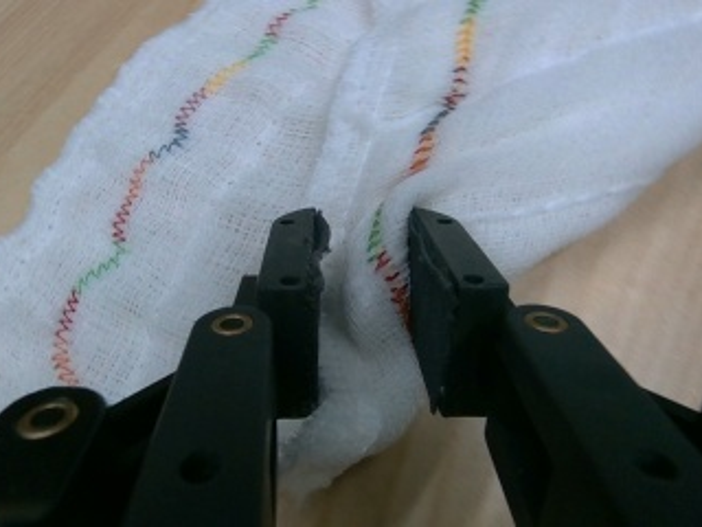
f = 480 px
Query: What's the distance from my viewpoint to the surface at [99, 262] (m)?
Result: I'd say 0.110 meters.
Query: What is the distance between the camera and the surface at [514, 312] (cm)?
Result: Maybe 7.7 centimeters.
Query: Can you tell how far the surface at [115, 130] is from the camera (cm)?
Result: I'd say 12.9 centimeters.
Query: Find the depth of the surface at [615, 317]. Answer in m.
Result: Approximately 0.112 meters.
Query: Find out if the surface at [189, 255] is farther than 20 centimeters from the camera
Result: no
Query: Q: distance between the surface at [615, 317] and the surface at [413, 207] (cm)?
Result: 5.4 centimeters or so.
